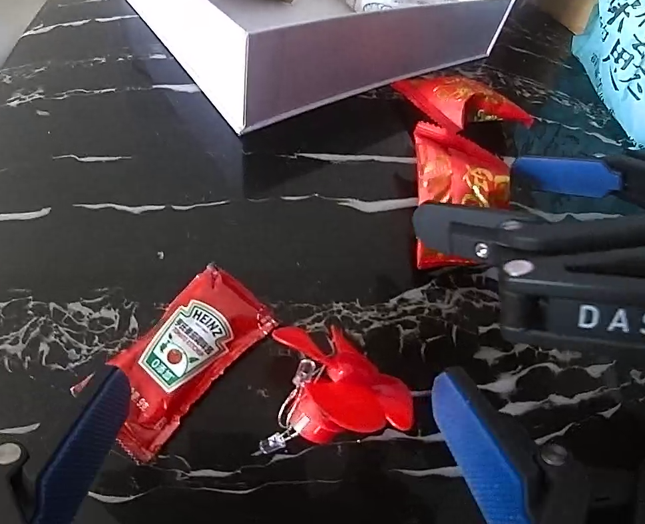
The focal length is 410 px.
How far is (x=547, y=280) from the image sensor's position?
0.090 m

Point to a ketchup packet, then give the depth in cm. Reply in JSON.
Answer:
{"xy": [190, 349], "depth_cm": 13.6}

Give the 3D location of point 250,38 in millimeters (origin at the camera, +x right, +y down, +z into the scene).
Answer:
(-28, -92, 148)

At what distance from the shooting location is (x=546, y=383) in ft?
0.531

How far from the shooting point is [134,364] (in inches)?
5.15

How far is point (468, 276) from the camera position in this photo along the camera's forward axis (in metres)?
0.180

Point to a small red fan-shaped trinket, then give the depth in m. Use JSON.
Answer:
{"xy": [343, 395], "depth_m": 0.112}

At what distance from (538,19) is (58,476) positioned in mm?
538

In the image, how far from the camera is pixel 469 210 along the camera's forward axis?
0.429ft

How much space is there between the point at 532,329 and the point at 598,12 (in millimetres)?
337

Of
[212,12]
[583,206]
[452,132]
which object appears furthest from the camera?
[583,206]

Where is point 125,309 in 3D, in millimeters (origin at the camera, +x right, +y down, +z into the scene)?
(-77, 19, 147)

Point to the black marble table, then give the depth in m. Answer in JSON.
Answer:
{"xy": [97, 236], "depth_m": 0.159}

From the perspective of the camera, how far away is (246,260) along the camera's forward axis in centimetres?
16.6

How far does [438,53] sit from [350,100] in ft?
0.260

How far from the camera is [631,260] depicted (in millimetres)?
82

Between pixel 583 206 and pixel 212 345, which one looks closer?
pixel 212 345

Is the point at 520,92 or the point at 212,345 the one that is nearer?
the point at 212,345

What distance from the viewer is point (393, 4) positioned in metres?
0.238

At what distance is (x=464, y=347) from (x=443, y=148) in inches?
3.58
